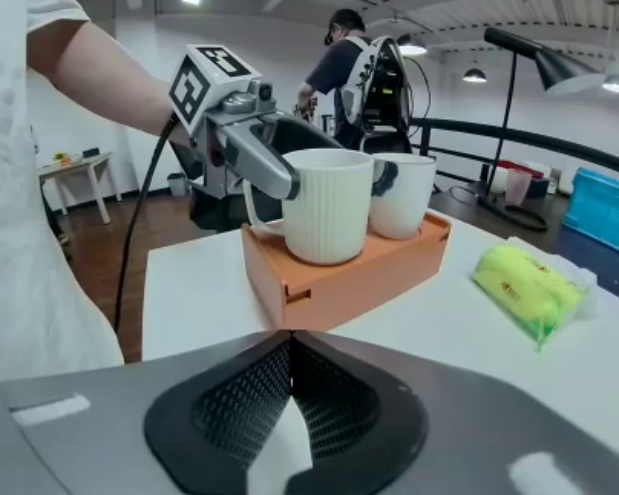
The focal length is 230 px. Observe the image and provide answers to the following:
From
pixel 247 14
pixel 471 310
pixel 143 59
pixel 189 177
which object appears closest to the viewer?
pixel 471 310

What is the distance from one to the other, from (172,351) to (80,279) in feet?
6.70

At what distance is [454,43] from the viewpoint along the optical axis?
3393 millimetres

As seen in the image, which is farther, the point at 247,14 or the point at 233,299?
the point at 247,14

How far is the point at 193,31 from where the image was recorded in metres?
2.36

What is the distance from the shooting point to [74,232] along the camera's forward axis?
6.633 ft

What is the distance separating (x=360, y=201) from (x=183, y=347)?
0.23m

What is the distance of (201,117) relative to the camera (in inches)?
7.05

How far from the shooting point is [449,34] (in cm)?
331.7

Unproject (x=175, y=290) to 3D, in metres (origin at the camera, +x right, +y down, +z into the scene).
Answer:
(-0.182, 0.063, 0.288)

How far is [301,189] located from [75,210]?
4337mm

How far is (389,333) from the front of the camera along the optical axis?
243 millimetres

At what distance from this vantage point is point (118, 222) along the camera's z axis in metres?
2.26

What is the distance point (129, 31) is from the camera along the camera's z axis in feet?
5.82

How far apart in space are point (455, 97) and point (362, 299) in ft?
21.36

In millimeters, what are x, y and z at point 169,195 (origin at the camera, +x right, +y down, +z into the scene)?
(-2112, -753, 3075)

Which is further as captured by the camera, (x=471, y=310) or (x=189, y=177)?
(x=189, y=177)

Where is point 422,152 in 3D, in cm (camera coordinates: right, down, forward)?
(95.2, -76.7, 175.0)

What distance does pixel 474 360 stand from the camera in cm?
20.5

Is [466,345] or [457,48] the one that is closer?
[466,345]

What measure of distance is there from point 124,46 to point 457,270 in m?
4.08

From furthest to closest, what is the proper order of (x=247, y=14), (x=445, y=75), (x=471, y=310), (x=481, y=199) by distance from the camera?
(x=445, y=75)
(x=247, y=14)
(x=481, y=199)
(x=471, y=310)

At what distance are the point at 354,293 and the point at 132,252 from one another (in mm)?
2232
